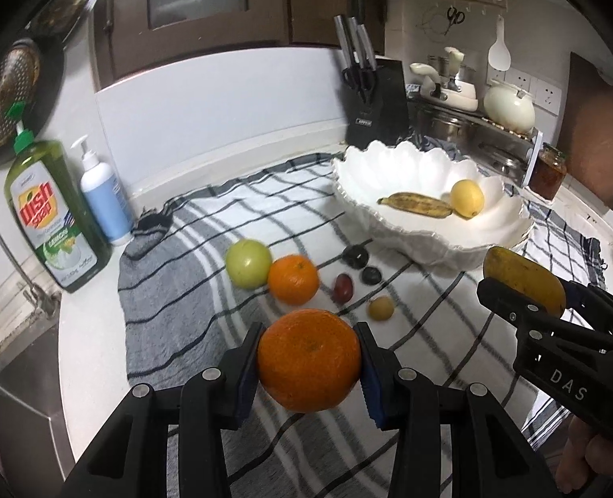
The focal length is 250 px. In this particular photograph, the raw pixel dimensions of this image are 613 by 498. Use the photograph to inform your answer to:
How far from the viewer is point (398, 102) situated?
1.558 ft

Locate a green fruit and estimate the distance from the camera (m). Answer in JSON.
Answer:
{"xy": [247, 264], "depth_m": 0.223}

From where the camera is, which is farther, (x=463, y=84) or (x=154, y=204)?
(x=463, y=84)

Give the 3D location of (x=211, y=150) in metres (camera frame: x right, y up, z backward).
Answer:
(-0.178, 0.187, -0.417)

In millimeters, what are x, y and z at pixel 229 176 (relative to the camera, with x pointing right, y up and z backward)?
(-146, 140, -443)

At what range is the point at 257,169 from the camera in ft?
1.501

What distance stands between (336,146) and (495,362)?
54.0 centimetres

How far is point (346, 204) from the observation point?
266mm

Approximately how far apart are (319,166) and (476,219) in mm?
298

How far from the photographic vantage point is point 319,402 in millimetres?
80

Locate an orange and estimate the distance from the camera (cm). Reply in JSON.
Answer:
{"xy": [308, 359], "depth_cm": 8.4}

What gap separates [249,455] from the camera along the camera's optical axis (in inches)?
4.96

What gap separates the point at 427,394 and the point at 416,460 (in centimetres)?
2.6

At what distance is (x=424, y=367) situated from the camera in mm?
175

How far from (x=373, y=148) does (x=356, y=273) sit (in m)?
0.235

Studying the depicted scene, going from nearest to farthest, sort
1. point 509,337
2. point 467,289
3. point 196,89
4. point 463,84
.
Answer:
point 509,337 < point 467,289 < point 196,89 < point 463,84

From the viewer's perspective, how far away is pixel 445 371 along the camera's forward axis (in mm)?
169

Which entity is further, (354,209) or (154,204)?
(154,204)

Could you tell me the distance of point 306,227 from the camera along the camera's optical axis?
1.046ft
